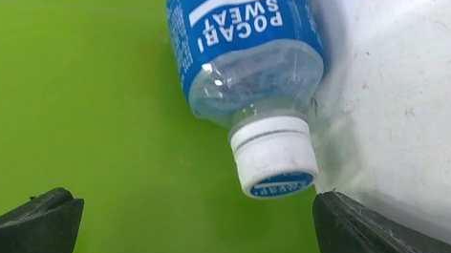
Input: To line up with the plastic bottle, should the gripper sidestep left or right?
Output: Right
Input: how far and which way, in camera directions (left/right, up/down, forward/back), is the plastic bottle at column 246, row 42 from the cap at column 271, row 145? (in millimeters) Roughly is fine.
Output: Left by 9mm / up by 40mm / forward by 6mm
